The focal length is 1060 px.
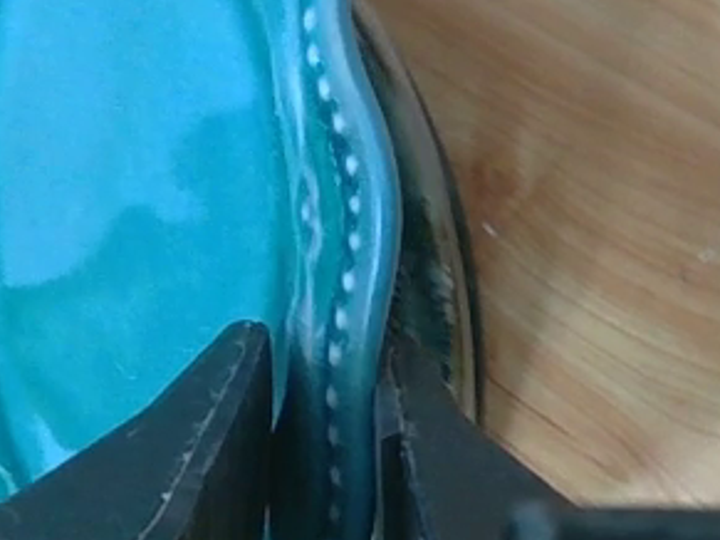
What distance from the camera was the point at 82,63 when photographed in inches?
8.30

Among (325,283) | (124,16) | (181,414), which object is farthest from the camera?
(124,16)

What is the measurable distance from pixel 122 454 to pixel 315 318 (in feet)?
0.12

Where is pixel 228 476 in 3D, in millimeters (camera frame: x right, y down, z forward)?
(-13, 21, 109)

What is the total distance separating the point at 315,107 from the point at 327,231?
1.5 centimetres

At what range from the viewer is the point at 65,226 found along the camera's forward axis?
22.3cm

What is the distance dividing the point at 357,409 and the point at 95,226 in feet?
0.35

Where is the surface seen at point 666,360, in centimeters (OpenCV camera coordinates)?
(5.7, 1.7, 19.9)

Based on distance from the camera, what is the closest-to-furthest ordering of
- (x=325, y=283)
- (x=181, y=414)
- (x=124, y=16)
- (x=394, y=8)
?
(x=181, y=414)
(x=325, y=283)
(x=124, y=16)
(x=394, y=8)

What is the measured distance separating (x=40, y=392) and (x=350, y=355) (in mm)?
128

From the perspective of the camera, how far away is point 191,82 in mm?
190

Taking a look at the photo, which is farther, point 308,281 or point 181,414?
point 308,281

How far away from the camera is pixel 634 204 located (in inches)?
7.82

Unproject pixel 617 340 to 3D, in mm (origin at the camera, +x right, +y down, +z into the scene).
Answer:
(49, 13, 204)

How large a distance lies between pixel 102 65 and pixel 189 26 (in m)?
0.03

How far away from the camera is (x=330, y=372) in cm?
12.8

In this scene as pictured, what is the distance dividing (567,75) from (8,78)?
119 mm

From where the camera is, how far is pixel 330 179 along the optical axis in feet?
0.42

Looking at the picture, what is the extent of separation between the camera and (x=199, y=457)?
0.10 m

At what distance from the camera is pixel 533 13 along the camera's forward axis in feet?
0.67

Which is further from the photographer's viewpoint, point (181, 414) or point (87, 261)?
point (87, 261)

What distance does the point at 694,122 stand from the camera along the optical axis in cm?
19.0
